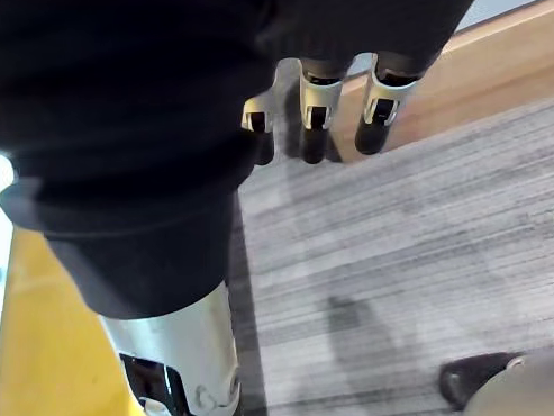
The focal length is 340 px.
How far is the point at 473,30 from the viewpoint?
1.592 feet

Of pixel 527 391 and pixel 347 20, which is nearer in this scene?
pixel 347 20

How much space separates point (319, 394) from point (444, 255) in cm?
31.0

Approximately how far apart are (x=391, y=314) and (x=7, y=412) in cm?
66.1

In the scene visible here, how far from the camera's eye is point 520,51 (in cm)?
52.2

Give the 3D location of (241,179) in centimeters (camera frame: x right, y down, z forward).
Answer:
(-0.6, -0.5, 6.2)

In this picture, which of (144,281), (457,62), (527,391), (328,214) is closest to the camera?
(144,281)

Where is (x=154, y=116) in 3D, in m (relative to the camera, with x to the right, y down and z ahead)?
(-0.017, -0.013, 0.047)

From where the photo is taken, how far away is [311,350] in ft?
1.932

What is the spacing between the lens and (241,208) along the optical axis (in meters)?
0.761

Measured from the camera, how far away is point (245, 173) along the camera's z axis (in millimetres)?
63

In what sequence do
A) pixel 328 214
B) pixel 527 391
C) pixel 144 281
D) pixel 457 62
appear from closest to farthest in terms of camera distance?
pixel 144 281, pixel 527 391, pixel 457 62, pixel 328 214

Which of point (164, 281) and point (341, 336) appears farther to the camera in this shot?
point (341, 336)

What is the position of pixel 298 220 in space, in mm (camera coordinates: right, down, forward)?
(44, 26, 694)

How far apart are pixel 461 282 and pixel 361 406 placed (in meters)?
0.252

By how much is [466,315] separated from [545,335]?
97mm

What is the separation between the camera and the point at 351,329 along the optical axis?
1.890ft

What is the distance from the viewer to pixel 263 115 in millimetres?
139

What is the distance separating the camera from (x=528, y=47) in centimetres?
51.8

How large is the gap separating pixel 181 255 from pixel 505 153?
671 mm

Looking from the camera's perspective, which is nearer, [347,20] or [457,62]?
[347,20]

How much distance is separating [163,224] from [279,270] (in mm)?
631

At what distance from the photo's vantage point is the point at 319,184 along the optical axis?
27.72 inches
